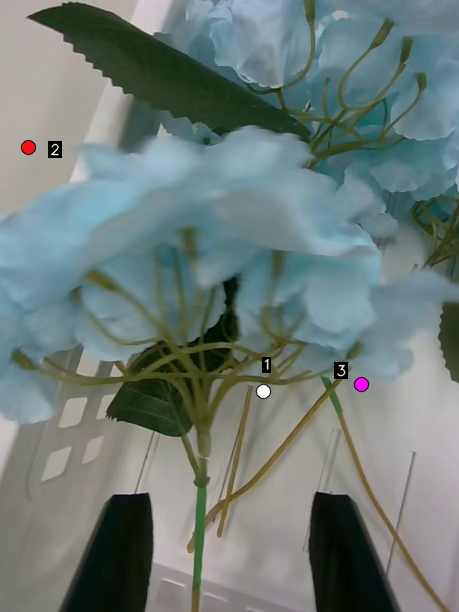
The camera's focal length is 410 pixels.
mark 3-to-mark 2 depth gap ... 0.05 m.
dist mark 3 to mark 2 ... 0.29 m.
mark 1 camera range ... 0.26 m.
